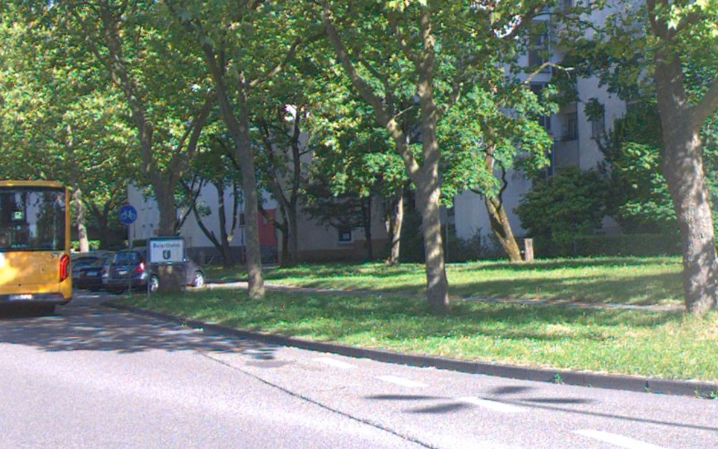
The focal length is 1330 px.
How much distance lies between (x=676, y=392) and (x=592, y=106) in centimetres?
3938

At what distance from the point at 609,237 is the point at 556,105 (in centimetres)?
566

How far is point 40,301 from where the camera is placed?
112 ft

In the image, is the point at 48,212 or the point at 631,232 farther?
the point at 631,232

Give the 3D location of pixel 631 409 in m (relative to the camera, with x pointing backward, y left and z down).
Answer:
(-12.16, -2.52, 1.64)

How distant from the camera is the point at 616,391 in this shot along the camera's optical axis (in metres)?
13.7

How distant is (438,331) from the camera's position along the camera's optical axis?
20242mm

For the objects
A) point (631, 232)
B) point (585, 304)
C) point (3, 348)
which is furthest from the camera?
point (631, 232)

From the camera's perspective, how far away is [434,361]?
58.1ft

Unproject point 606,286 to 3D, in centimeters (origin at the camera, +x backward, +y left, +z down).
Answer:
(-3044, -572, 137)

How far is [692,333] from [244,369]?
6.17 m

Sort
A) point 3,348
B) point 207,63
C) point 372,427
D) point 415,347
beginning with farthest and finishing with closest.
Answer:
1. point 207,63
2. point 3,348
3. point 415,347
4. point 372,427

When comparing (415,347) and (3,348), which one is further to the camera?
(3,348)

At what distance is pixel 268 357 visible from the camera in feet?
63.4

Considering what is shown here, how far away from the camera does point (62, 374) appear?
713 inches

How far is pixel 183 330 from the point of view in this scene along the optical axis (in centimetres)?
2619

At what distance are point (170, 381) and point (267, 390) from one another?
1.93 metres

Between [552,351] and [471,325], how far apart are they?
16.9 ft

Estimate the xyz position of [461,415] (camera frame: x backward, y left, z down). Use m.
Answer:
(-12.09, -0.93, 1.66)

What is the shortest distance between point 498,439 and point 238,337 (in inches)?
533

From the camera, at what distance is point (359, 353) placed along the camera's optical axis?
19.4 metres

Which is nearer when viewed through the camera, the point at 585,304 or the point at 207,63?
the point at 585,304

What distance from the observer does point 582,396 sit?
13370 millimetres
